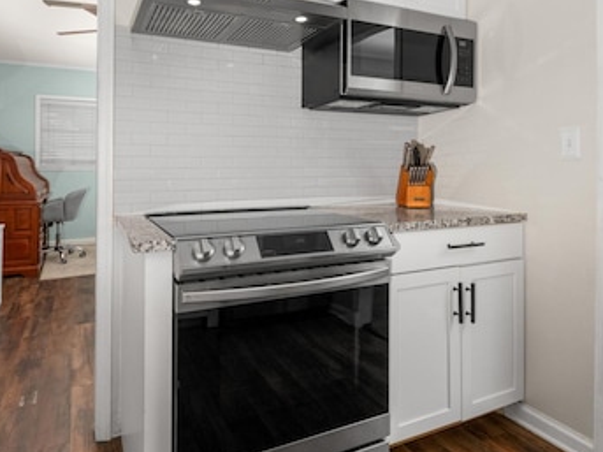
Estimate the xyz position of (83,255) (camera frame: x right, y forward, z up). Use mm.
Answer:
(-2970, 6222, -384)

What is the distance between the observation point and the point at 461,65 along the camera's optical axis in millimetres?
2356

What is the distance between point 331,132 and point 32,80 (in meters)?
5.81

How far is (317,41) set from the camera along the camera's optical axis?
223cm

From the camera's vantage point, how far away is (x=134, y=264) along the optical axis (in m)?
1.50

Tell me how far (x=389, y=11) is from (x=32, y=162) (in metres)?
5.48

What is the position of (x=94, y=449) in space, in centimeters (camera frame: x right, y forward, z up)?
(-88, 201, -93)

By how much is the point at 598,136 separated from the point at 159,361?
5.97 feet

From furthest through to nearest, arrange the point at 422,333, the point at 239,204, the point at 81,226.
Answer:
the point at 81,226 > the point at 239,204 > the point at 422,333

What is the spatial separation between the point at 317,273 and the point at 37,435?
1.53 m

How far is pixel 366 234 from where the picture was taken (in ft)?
5.52

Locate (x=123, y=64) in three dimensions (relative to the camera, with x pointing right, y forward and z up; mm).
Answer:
(-799, 1995, 729)

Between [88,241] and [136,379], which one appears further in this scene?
[88,241]

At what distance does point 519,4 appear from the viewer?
7.09ft

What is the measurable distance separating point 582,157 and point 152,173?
1.84 m

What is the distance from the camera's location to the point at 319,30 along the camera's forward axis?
2.10 m

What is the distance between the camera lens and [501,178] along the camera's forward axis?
7.62ft

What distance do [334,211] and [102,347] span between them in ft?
3.93

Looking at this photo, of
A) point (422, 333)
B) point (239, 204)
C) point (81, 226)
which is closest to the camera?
point (422, 333)

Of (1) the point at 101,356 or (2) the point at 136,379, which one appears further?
(1) the point at 101,356

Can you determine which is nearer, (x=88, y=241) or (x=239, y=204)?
(x=239, y=204)

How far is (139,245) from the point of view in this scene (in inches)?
51.5

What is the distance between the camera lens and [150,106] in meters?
2.07
